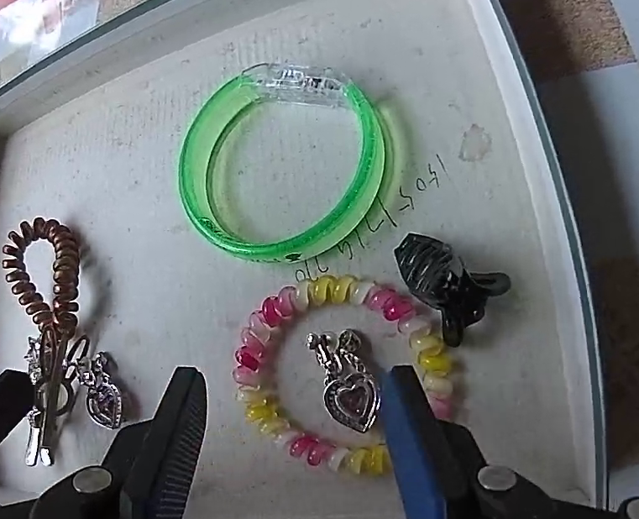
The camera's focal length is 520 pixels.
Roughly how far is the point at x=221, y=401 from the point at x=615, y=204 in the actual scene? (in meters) 0.152
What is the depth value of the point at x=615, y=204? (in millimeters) 149
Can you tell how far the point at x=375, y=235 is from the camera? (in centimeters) 17.2
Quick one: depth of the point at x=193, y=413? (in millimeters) 106
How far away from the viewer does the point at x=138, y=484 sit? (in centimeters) 7.6
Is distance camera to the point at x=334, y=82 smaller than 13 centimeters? no
